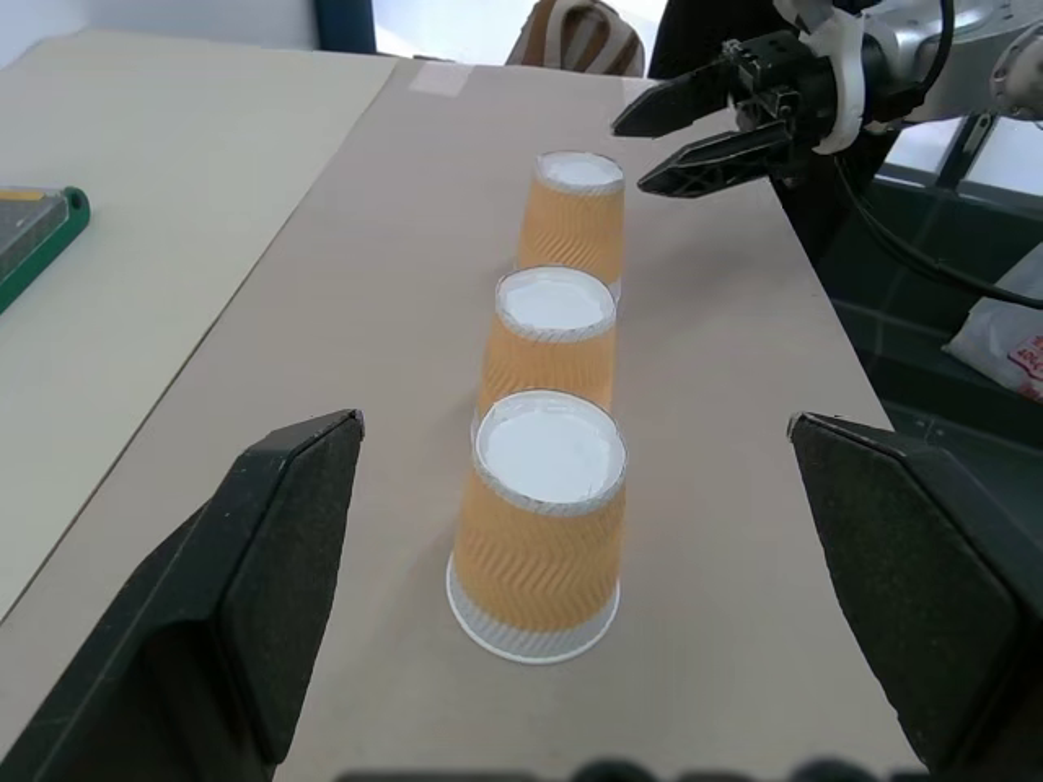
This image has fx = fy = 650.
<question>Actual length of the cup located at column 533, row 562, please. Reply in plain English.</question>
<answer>I'd guess 10.2 cm.</answer>
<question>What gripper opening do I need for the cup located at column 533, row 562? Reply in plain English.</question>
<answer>I'd estimate 5.5 cm.</answer>
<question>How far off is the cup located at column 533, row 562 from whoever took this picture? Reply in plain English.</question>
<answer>Around 20.2 cm.</answer>
